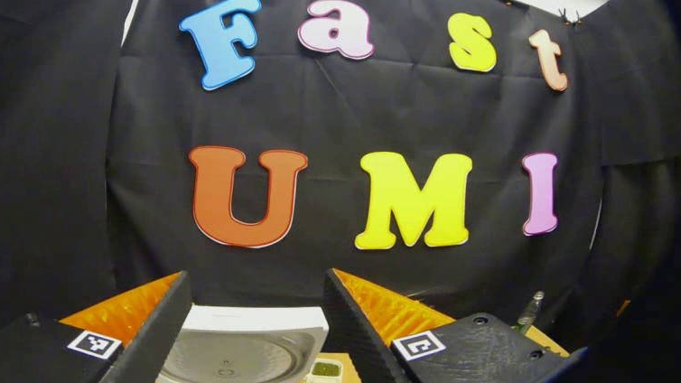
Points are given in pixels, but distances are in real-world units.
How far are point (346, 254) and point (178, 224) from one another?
45.8cm

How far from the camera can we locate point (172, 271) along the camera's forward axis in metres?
0.681

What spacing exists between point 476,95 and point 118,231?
114.3 cm

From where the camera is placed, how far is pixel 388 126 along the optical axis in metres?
0.755

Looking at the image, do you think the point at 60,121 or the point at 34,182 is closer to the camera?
the point at 34,182

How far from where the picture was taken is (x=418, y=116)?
758mm

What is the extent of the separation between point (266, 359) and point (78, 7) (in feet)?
3.238

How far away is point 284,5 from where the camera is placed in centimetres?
69.0

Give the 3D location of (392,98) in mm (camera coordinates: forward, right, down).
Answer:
(747, 152, -278)

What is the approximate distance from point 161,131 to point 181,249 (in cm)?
38.0

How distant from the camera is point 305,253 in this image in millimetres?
739

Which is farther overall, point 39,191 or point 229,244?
point 229,244

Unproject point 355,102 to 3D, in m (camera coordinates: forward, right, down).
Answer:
(0.742, 0.047, -0.267)

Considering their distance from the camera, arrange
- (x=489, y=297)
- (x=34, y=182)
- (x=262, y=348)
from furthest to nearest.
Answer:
(x=489, y=297), (x=34, y=182), (x=262, y=348)

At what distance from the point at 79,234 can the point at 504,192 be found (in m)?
1.187

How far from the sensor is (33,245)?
371 mm

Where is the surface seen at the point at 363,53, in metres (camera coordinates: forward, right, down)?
(0.729, 0.084, -0.431)

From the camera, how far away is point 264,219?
2.375 ft

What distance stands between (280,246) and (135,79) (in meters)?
0.684

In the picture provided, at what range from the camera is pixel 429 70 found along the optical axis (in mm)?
750

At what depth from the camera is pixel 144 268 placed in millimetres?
674

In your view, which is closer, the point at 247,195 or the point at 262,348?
the point at 262,348

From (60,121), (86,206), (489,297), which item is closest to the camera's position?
(60,121)
